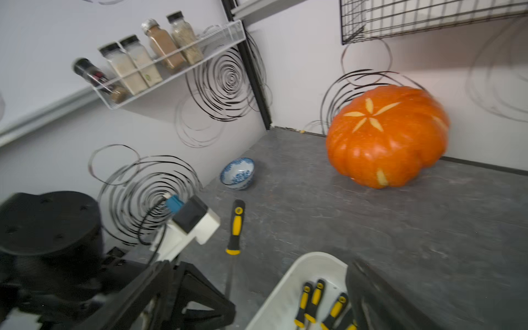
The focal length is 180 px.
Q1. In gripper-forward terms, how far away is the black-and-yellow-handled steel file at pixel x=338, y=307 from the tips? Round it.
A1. Roughly 10 cm

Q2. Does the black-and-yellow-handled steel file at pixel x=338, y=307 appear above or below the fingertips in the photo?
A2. Below

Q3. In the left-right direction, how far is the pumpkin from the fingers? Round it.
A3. 24 cm to the right

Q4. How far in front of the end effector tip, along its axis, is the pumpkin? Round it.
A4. Roughly 28 cm

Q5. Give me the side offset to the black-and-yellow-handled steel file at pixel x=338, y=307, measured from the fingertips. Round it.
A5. 12 cm to the right

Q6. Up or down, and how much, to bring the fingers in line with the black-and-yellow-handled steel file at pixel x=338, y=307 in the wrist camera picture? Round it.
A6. 23 cm down

